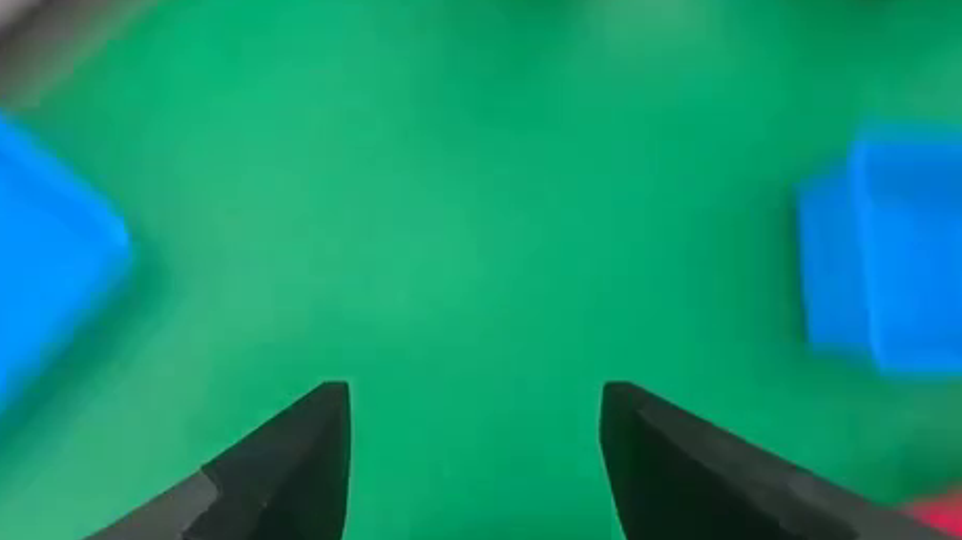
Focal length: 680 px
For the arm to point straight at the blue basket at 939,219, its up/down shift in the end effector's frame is 3.9 cm down.
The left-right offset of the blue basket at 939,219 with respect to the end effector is 29.3 cm to the right.
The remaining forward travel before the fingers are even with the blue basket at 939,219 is 28.5 cm.
